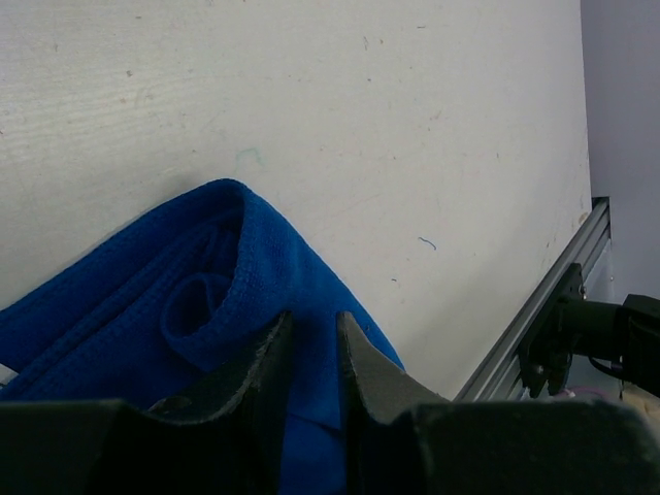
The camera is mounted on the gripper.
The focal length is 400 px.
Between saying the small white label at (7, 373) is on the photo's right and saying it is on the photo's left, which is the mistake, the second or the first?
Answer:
The first.
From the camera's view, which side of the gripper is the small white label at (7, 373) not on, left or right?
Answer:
Right.
